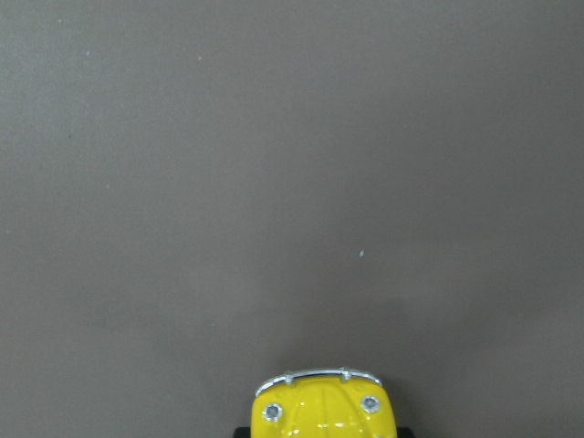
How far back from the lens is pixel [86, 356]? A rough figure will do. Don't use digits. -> Seventeen centimetres
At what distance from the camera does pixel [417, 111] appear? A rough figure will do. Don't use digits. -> Seventeen centimetres
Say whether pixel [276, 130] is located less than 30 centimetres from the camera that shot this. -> Yes
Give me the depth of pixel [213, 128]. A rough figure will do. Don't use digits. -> Seventeen centimetres
